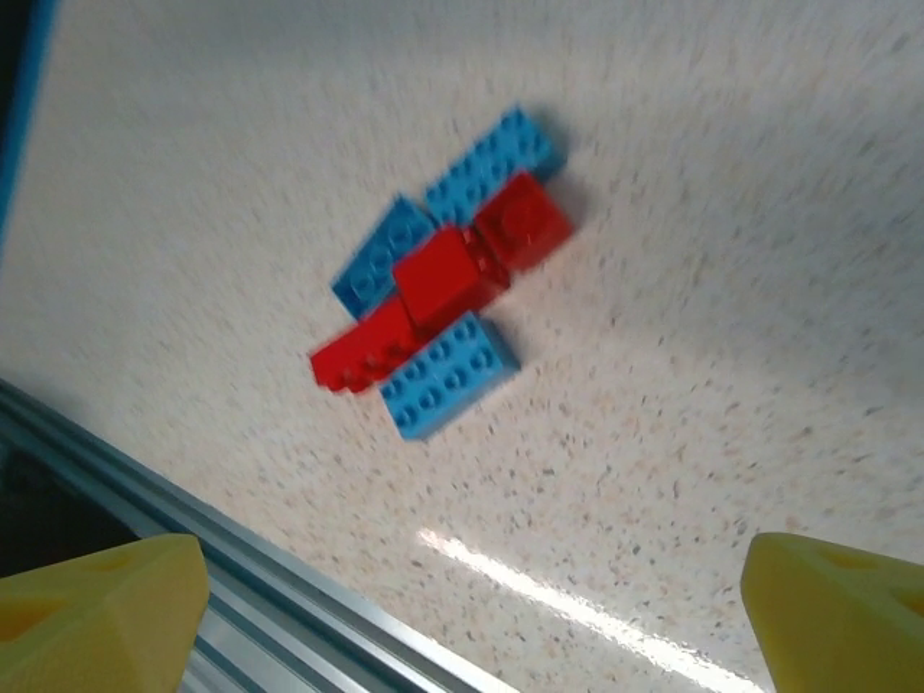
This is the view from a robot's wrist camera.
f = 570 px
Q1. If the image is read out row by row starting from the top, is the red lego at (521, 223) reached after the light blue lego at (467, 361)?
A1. no

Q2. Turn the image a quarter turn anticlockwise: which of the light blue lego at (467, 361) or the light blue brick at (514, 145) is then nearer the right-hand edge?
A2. the light blue lego

